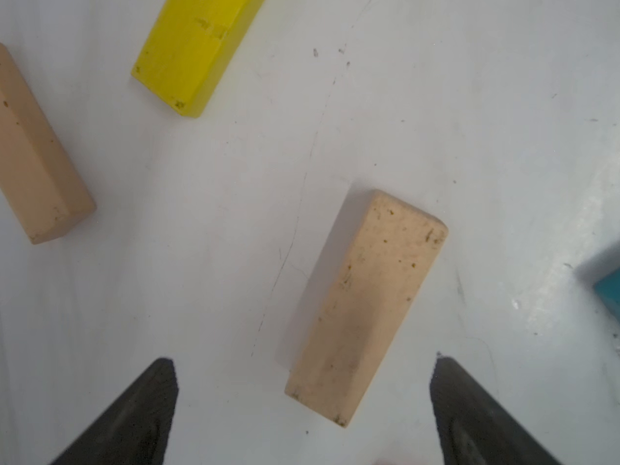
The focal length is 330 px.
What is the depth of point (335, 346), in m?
0.132
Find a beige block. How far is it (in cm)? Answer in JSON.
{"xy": [392, 253], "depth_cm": 12.3}
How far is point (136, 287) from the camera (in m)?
0.163
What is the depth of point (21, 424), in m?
0.189
